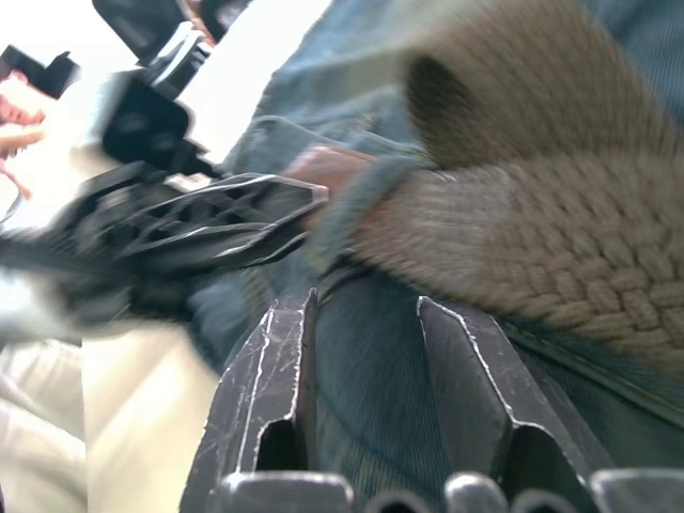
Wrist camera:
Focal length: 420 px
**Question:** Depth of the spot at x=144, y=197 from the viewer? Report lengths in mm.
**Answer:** I'd say 165 mm.

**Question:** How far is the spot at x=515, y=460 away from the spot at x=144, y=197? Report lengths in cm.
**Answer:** 15.6 cm

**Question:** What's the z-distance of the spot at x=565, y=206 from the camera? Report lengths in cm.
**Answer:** Close to 8.1 cm.

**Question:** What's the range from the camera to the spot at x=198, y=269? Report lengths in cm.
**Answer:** Close to 14.6 cm.

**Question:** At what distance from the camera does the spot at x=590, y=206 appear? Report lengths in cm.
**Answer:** Approximately 7.8 cm.

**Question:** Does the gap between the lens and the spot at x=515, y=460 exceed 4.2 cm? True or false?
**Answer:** true

